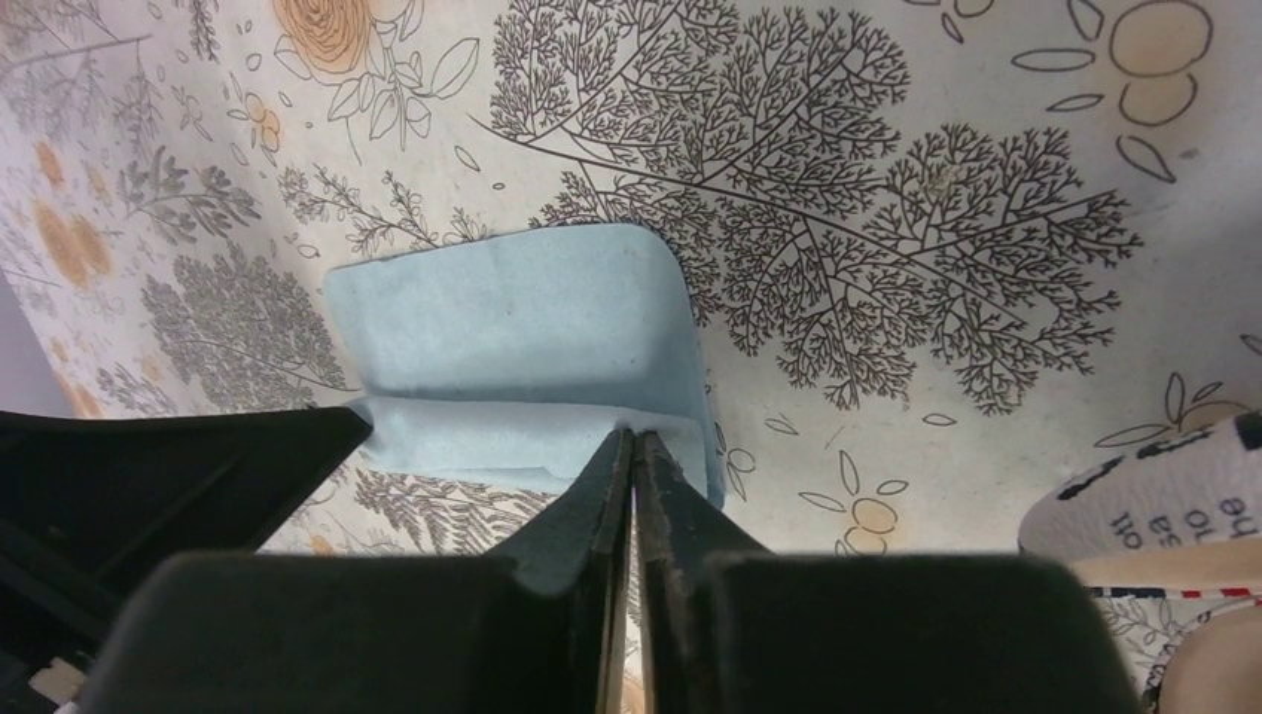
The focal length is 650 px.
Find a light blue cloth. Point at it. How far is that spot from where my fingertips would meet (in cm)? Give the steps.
Where the fingertips would meet: at (633, 444), depth ≈ 14.9 cm
Light blue cloth: at (536, 319), depth ≈ 16.9 cm
Ahead = object depth - fingertip depth = 16.9 - 14.9 = 2.0 cm
Right of the fingertips ≈ -2.6 cm
Down from the fingertips ≈ -3.0 cm
Straight-line distance = sqrt(ahead^2 + right^2 + down^2) = sqrt(2.0^2 + (-2.6)^2 + (-3.0)^2) = 4.4 cm
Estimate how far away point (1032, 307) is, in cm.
10.7
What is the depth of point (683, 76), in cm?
12.2
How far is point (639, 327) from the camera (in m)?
0.153
